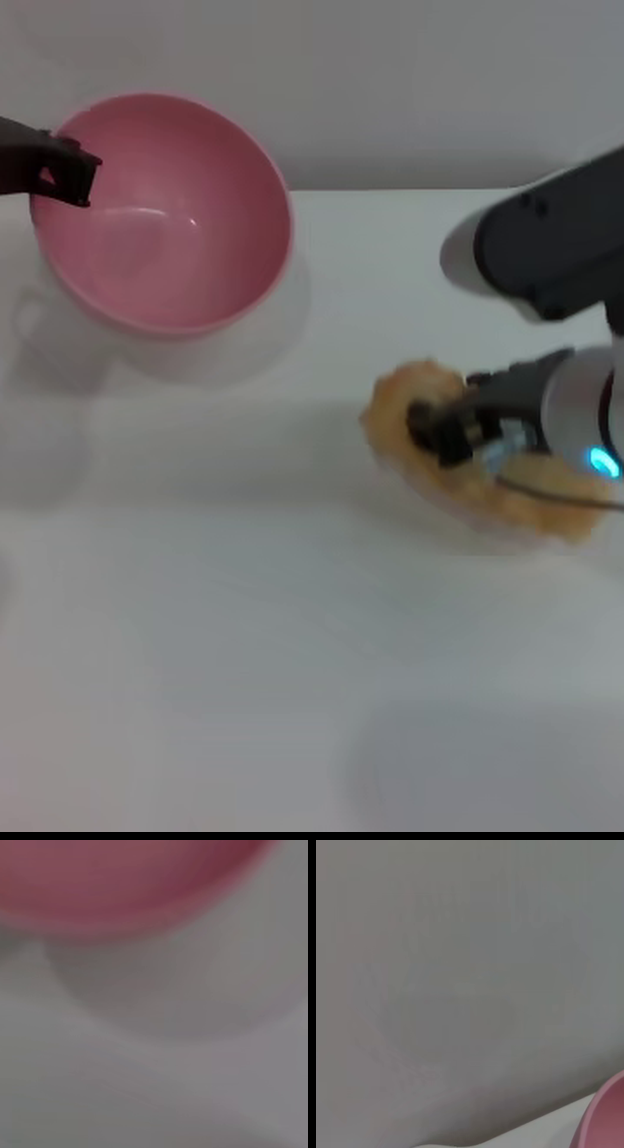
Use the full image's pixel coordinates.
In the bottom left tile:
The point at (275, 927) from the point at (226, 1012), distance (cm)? 5.4
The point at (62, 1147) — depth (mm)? 275
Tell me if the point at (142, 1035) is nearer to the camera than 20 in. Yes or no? Yes.
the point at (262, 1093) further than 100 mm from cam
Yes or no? Yes.
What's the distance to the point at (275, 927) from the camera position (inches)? 13.1
